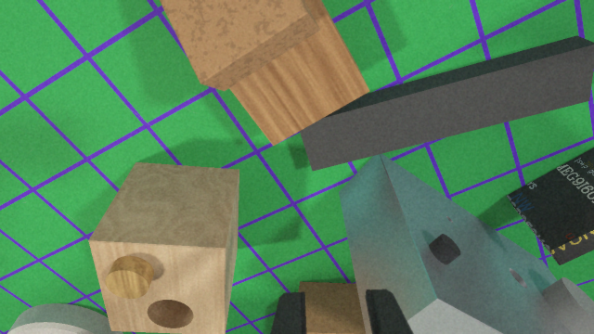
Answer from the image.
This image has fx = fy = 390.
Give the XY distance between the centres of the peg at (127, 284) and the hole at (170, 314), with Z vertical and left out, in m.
About 0.037 m.
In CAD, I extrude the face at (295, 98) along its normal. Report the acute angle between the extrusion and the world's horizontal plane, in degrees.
About 90°.
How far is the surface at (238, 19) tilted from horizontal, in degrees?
About 35°.
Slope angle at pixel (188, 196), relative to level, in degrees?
About 90°.
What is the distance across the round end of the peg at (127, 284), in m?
About 0.020 m.
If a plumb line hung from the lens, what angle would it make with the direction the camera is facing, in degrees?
About 33°.
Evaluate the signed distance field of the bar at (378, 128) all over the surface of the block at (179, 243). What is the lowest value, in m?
About 0.045 m.
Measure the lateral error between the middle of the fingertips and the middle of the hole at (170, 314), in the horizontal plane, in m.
About 0.116 m.
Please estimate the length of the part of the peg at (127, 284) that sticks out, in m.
About 0.009 m.
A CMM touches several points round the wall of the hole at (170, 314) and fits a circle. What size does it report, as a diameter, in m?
About 0.025 m.
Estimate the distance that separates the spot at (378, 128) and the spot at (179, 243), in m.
About 0.120 m.
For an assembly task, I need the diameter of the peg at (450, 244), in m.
About 0.012 m.
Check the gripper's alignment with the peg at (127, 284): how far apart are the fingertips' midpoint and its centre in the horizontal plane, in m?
About 0.104 m.
